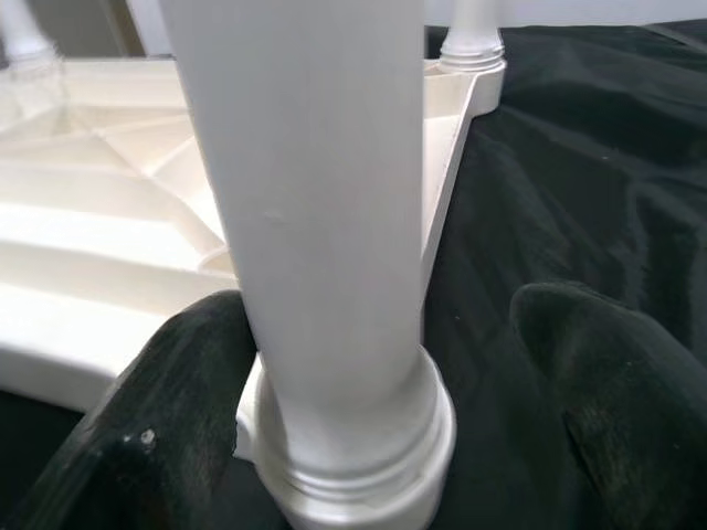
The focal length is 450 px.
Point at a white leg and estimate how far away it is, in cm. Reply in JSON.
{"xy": [472, 49], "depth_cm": 31.9}
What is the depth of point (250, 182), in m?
0.062
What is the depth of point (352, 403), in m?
0.081
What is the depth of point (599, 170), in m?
0.259
